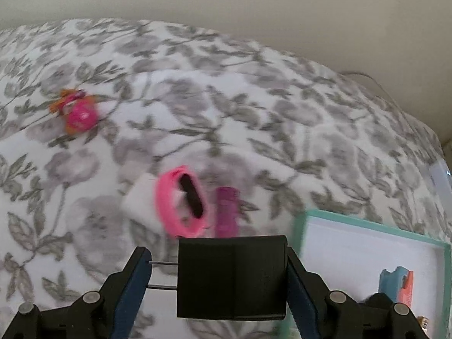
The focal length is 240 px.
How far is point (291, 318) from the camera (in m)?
0.165
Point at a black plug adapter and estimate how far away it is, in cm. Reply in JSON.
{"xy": [231, 278], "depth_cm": 9.8}
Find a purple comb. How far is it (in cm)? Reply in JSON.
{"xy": [226, 212], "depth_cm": 21.8}
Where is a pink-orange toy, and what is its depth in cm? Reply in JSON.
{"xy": [76, 111], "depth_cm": 21.2}
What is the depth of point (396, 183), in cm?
27.3
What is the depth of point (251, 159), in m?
0.243
